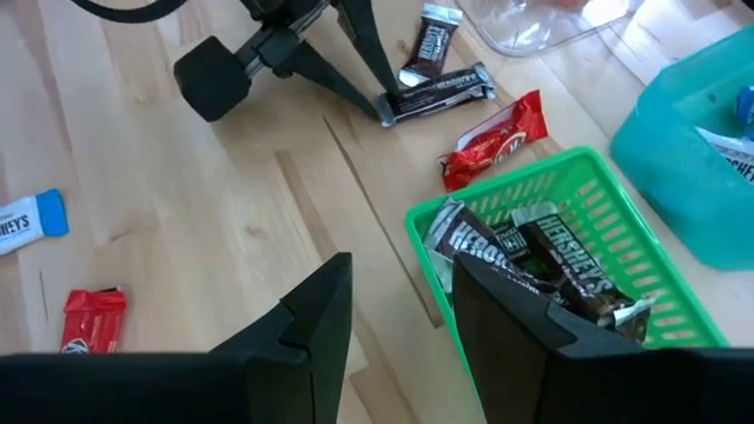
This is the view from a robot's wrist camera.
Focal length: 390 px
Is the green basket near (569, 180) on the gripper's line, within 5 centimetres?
no
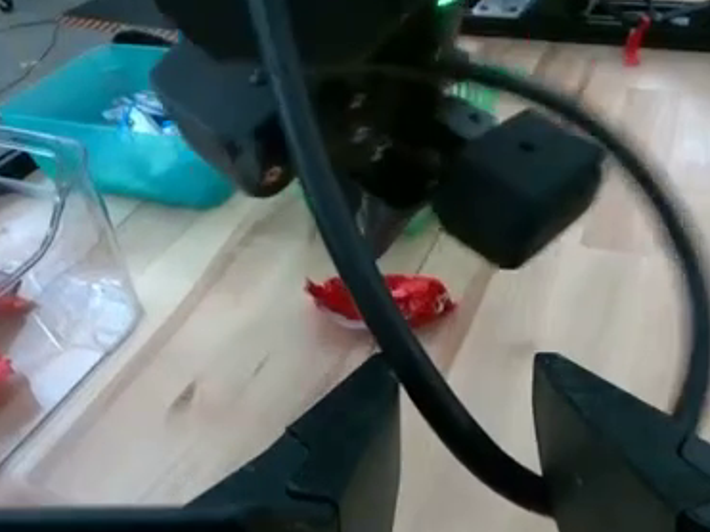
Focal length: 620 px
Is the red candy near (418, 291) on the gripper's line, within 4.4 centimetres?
no
